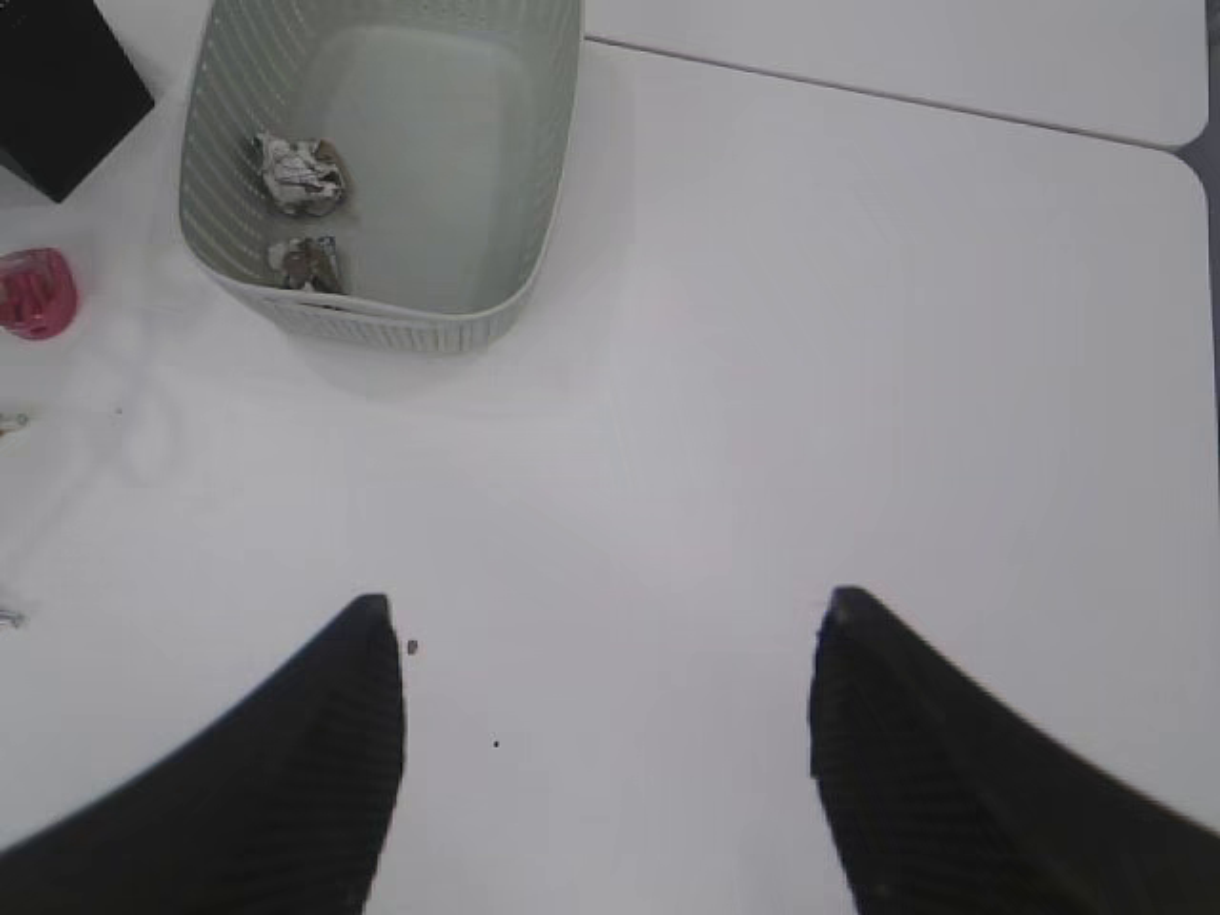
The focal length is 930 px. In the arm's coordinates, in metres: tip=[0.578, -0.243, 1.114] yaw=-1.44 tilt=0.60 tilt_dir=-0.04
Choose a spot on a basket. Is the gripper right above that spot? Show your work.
Basket: pixel (443, 100)
Going straight down, the gripper lands at: (514, 585)
Offset right in the image ≈ -0.037 m
Offset up in the image ≈ 0.255 m
Image right, in the arm's axes = (cos(yaw), sin(yaw)) = (cos(-1.44), sin(-1.44)) = (0.130, -0.991)
Image up, in the arm's axes = (-sin(yaw), cos(yaw)) = (0.991, 0.130)
Move = offset right × image right + offset up × image up = -0.037 × (0.130, -0.991) + 0.255 × (0.991, 0.130) = (0.248, 0.070) m
Target = tip + move = (0.578, -0.243) + (0.248, 0.070) = (0.826, -0.173) m
Distance to move = √(0.248² + 0.070²) = 0.258 m
Lined up (within 0.02 m)? 0.258 ≥ 0.02, so no
